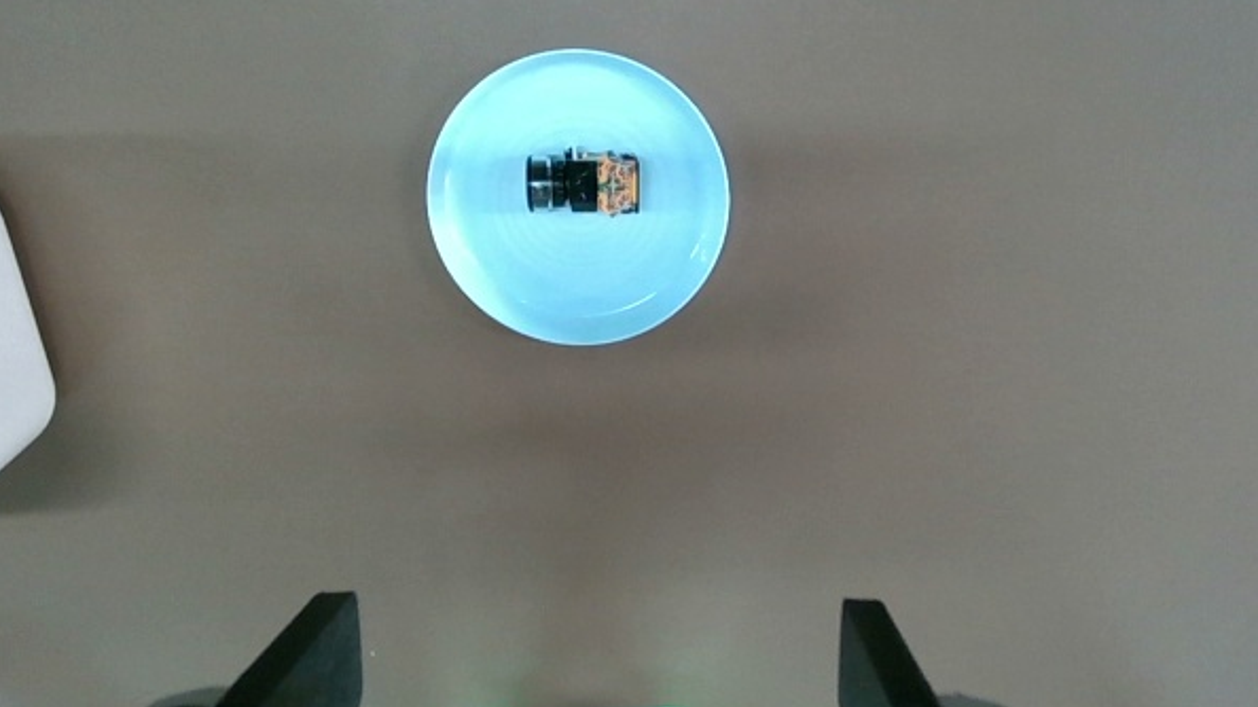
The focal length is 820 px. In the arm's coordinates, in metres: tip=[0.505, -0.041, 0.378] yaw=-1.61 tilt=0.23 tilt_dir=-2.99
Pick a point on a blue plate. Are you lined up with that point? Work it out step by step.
Blue plate: pixel (564, 276)
Spot straight below the gripper: (611, 217)
Offset right in the picture ≈ -0.031 m
Offset up in the picture ≈ -0.039 m
Picture right, in the arm's axes = (cos(yaw), sin(yaw)) = (cos(-1.61), sin(-1.61)) = (-0.039, -0.999)
Picture up, in the arm's axes = (-sin(yaw), cos(yaw)) = (0.999, -0.039)
Move = offset right × picture right + offset up × picture up = -0.031 × (-0.039, -0.999) + (-0.039) × (0.999, -0.039) = (-0.038, 0.032) m
Goal = tip + move = (0.505, -0.041) + (-0.038, 0.032) = (0.467, -0.009) m
Distance to move = √((-0.038)² + 0.032²) = 0.050 m
Lined up (within 0.02 m)? 0.050 ≥ 0.02, so no
